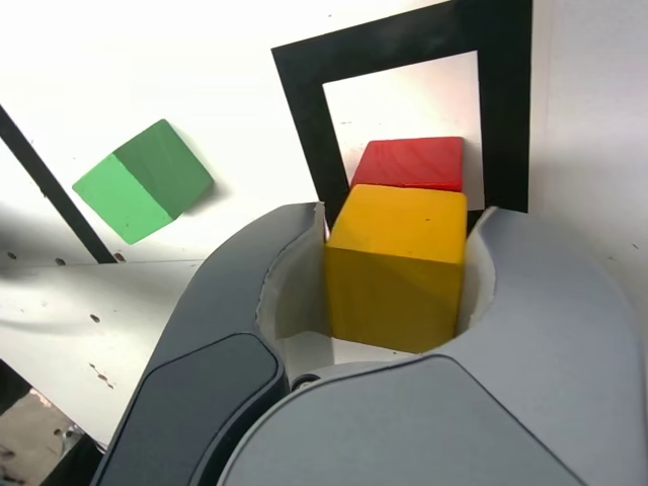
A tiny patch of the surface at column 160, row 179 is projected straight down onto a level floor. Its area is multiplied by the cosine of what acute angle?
89 degrees
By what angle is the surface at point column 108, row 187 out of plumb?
90 degrees
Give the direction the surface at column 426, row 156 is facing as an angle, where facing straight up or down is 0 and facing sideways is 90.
89 degrees
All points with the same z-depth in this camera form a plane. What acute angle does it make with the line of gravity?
48 degrees
